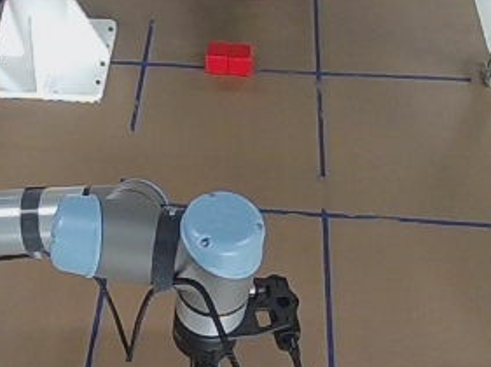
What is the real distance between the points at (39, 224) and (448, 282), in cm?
76.8
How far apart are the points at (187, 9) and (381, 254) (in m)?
0.804
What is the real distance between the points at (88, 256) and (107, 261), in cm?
1.8
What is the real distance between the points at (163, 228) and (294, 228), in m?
0.671
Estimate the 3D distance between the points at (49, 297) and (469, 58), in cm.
108.5
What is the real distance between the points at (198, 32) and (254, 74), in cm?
20.4
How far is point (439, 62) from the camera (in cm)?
149.5
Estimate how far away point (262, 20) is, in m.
1.571
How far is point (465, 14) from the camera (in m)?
1.591
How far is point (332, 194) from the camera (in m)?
1.265
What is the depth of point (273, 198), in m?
1.262
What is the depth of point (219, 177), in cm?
129.5
